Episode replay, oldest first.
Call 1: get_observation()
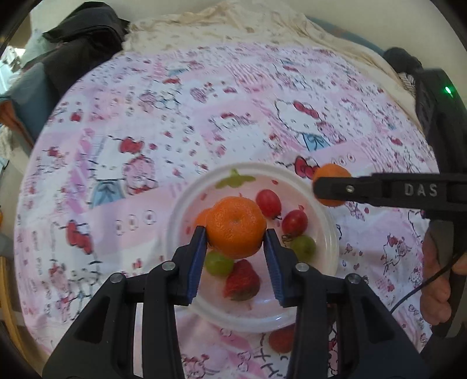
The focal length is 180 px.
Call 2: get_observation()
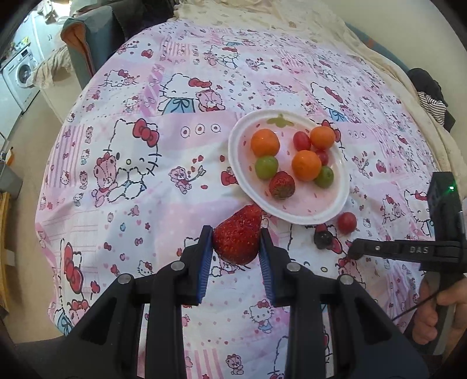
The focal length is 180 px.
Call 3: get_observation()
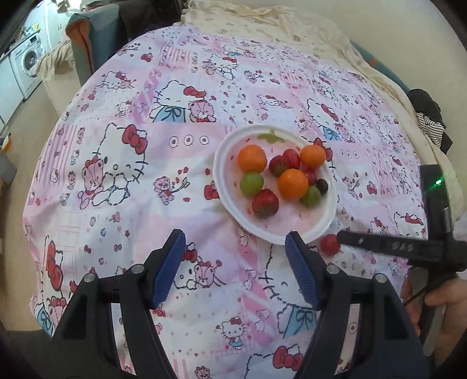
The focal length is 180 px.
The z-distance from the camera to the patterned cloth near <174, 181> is 0.226 m.
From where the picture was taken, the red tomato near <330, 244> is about 0.217 m away.
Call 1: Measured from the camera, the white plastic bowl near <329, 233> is 0.194 m away.
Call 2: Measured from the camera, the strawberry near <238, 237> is 0.102 m away.
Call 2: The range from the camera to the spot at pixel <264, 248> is 0.096 m.
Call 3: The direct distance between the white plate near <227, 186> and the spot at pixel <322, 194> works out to 0.151 m.
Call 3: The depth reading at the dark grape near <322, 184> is 0.258 m.
